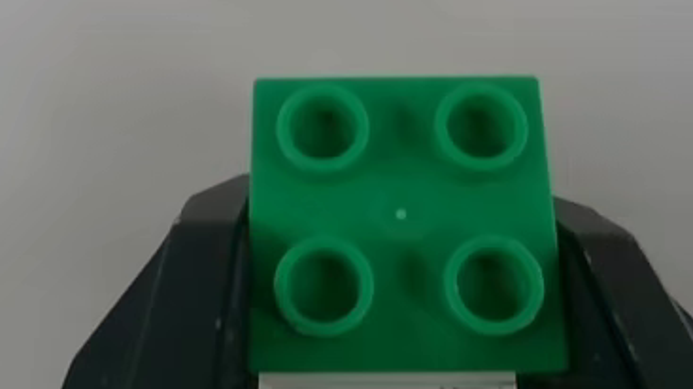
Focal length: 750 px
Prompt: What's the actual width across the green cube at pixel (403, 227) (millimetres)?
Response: Around 31 millimetres, I'd say.

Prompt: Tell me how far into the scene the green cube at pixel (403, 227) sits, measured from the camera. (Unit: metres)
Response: Estimated at 0.078 metres.

